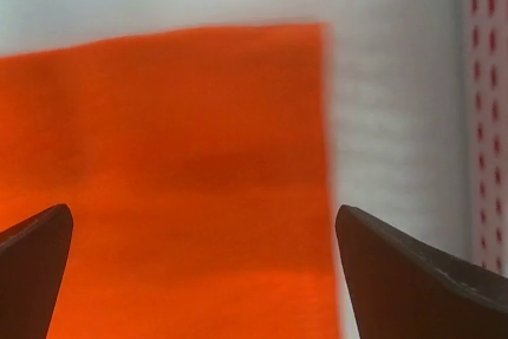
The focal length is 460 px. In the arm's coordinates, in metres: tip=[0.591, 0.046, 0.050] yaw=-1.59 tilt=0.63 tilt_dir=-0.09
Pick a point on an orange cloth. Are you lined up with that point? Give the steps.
Orange cloth: at (177, 142)
Spot straight below the gripper: (195, 179)
Error right in the picture ≈ -0.007 m
Error up in the picture ≈ 0.015 m
Picture right, in the arm's axes = (cos(yaw), sin(yaw)) = (cos(-1.59), sin(-1.59)) = (-0.019, -1.000)
Picture up, in the arm's axes = (-sin(yaw), cos(yaw)) = (1.000, -0.019)
Move = error right · picture right + error up · picture up = -0.007 · (-0.019, -1.000) + 0.015 · (1.000, -0.019) = (0.015, 0.007) m
Goal = tip + move = (0.591, 0.046) + (0.015, 0.007) = (0.606, 0.053) m
Length of the move = √(0.015² + 0.007²) = 0.017 m
Lined up (within 0.02 m)? 0.017 < 0.02, so yes
